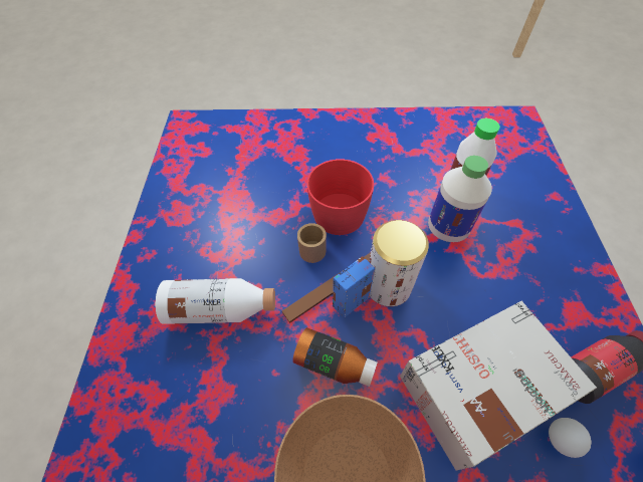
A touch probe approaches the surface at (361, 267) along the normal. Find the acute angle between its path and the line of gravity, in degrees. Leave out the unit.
0
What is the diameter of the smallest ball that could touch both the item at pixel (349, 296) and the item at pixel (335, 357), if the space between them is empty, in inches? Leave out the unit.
1.6
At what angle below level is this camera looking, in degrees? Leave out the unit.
56
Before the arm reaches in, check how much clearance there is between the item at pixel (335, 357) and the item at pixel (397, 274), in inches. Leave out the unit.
3.1
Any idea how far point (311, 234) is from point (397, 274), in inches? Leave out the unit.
6.7
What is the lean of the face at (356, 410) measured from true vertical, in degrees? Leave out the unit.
22
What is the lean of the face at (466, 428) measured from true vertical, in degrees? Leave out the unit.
90
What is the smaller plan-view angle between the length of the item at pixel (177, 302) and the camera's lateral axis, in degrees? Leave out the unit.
1
